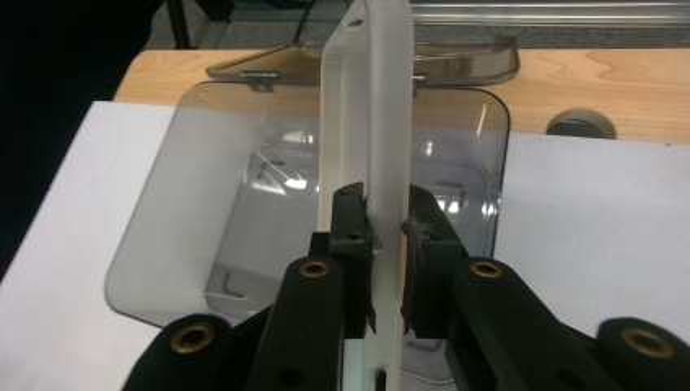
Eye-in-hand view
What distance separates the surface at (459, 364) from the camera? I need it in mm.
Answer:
about 70 mm
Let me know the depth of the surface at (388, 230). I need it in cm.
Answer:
about 8.8 cm
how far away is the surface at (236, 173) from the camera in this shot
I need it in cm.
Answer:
about 34.4 cm
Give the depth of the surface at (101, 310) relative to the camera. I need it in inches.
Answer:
about 13.6 in
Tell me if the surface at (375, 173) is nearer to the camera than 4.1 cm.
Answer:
no
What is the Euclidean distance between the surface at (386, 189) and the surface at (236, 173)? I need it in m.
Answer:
about 0.282 m
